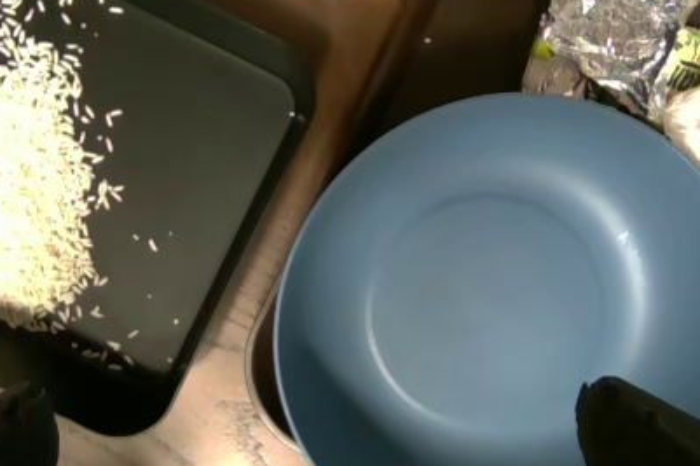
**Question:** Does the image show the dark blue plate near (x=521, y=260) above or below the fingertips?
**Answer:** above

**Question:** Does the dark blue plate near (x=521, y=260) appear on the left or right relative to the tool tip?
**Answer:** right

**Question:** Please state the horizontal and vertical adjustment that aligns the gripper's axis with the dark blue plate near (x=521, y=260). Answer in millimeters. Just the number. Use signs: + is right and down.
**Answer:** 102, 71

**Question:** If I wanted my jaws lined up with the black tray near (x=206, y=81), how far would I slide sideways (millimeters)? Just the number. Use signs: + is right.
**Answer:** -51

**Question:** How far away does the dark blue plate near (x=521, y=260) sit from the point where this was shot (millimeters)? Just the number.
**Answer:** 277

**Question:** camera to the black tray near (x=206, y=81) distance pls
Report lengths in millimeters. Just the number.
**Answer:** 271

